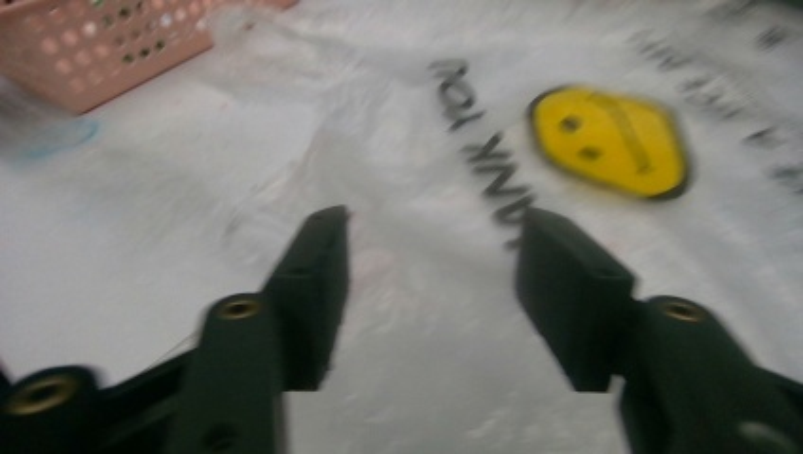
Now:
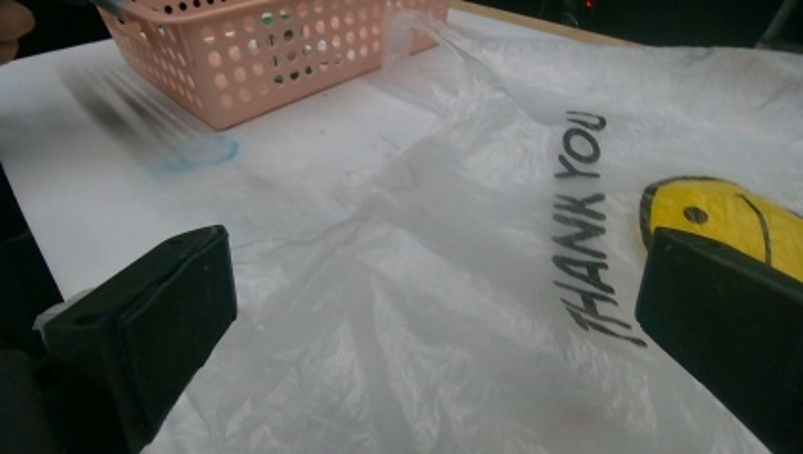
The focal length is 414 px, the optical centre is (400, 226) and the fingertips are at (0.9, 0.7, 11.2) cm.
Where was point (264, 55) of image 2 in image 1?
[104, 36]
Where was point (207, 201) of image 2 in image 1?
[67, 179]
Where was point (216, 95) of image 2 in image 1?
[64, 80]
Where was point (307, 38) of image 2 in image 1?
[147, 14]
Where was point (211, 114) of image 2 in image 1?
[64, 99]
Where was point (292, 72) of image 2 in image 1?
[142, 49]
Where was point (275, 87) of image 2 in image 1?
[127, 66]
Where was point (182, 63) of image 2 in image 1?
[18, 53]
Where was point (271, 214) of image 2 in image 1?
[128, 179]
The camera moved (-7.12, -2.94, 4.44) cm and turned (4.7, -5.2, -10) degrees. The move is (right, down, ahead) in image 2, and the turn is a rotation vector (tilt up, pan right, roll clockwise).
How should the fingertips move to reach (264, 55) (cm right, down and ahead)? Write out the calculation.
Match in image 1: (104, 36)
Lens distortion: small
Corrected for the turn = (104, 36) rotated by (-4.7, 5.2, 10) degrees = (197, 44)
Parallax in x = 197 - 264 = -67 px
Pixels from centre = 197 - 400 = -203 px
Depth = (focal length * move right - pixels from centre * move ahead) / parallax = (414 * (-7.12) - (-203) * 4.44) / (-67) = (-2947.68 - (-901.32)) / (-67) = -2046.36 / (-67) = 30.5 cm
Right of the camera ~ -10.2 cm
Down from the camera ~ -12.8 cm
Offset = (right, down, depth) - fingertips = (-10.2, -12.8, 30.5) - (0.9, 0.7, 11.2) = (-11.1, -13.5, 19.3) cm
Between the fingers? no
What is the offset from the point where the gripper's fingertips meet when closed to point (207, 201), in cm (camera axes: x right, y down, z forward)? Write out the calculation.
Match in image 1: (67, 179)
Lens distortion: small
Corrected for the turn = (67, 179) rotated by (-4.7, 5.2, 10) degrees = (137, 165)
Parallax in x = 137 - 207 = -70 px
Pixels from centre = 137 - 400 = -263 px
Depth = (focal length * move right - pixels from centre * move ahead) / parallax = (414 * (-7.12) - (-263) * 4.44) / (-70) = (-2947.68 - (-1167.72)) / (-70) = -1779.96 / (-70) = 25.4 cm
Right of the camera ~ -12.0 cm
Down from the camera ~ -1.6 cm
Offset = (right, down, depth) - fingertips = (-12.0, -1.6, 25.4) - (0.9, 0.7, 11.2) = (-12.9, -2.3, 14.2) cm
Between the fingers? no
